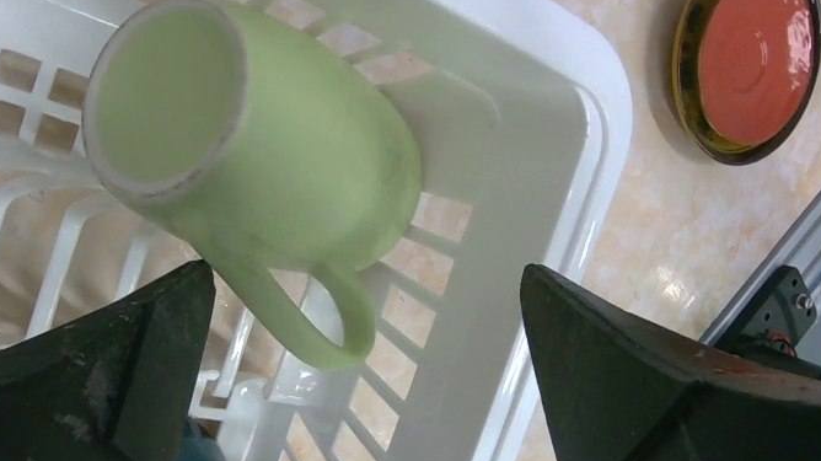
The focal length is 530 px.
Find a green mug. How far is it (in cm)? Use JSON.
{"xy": [289, 149], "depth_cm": 14.2}
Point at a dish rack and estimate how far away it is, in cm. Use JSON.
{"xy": [522, 43], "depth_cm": 13.7}
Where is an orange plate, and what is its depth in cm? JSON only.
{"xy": [758, 43], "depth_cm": 36.9}
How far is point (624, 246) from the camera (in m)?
0.373
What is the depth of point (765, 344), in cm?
43.4
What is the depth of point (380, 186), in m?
0.174
